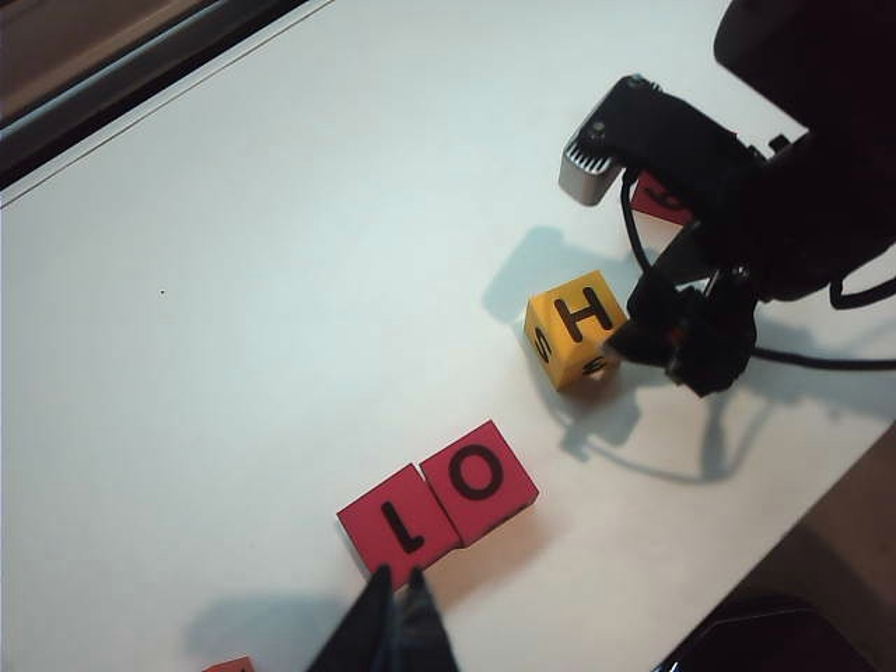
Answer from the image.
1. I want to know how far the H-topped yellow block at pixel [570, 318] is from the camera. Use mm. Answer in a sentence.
Along the camera's viewing axis, the H-topped yellow block at pixel [570, 318] is 396 millimetres out.
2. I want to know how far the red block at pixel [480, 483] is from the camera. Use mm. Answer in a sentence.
Along the camera's viewing axis, the red block at pixel [480, 483] is 365 millimetres out.
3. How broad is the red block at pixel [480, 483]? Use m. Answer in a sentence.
For the red block at pixel [480, 483], the width is 0.050 metres.
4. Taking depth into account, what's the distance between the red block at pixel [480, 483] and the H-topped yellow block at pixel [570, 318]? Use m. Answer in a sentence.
From the red block at pixel [480, 483] to the H-topped yellow block at pixel [570, 318] it is 0.116 metres.
